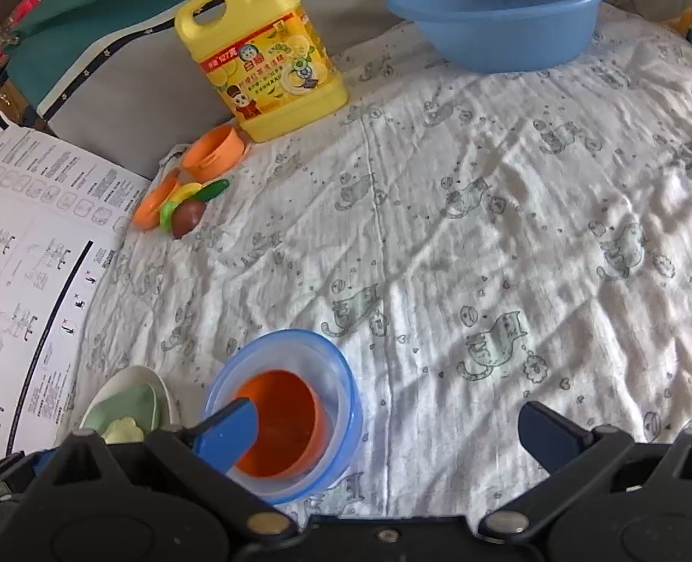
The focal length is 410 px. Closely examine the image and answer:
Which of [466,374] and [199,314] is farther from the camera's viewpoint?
[199,314]

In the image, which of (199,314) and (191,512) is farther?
(199,314)

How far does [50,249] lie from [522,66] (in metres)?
0.75

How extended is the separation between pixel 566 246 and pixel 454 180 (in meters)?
0.12

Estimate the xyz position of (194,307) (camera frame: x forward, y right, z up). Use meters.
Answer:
(0.378, -0.149, -0.024)

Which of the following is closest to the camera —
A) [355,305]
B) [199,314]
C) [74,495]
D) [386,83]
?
[74,495]

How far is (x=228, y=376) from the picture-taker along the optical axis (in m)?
0.25

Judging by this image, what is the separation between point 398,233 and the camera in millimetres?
314

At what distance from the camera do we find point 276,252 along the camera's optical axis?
0.37 meters

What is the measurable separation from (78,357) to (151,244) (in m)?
0.20

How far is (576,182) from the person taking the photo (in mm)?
261

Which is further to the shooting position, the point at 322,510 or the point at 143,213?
the point at 143,213

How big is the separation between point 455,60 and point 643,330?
36.9 cm

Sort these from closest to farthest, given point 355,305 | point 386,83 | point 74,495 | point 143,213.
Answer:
point 74,495 → point 355,305 → point 386,83 → point 143,213

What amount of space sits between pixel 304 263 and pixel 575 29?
1.186 ft

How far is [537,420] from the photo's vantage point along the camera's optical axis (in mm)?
106

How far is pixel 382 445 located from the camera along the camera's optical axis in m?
0.22

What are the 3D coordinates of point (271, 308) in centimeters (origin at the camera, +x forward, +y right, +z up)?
(32.8, -6.1, -2.2)

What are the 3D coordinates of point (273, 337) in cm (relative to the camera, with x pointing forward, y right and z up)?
(24.3, -4.4, -3.4)

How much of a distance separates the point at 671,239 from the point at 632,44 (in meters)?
0.31

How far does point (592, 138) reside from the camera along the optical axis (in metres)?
0.28

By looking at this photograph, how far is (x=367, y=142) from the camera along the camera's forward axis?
0.41 metres

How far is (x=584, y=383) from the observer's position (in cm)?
18.3
